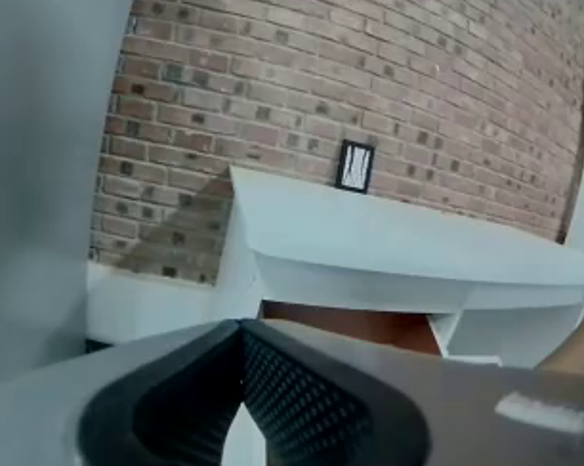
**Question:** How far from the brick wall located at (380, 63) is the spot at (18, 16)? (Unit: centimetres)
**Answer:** Roughly 93.4 centimetres in a straight line.

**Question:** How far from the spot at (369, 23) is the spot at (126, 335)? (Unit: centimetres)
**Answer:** Roughly 130.8 centimetres in a straight line.

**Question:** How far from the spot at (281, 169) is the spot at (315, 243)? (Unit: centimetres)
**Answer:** Roughly 57.4 centimetres in a straight line.

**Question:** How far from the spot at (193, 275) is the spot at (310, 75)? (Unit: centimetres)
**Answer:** Roughly 72.1 centimetres in a straight line.

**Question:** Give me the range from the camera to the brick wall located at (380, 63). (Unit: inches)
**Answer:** Somewhere near 32.4 inches.

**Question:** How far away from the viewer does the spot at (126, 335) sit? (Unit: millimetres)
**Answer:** Close to 873 millimetres.

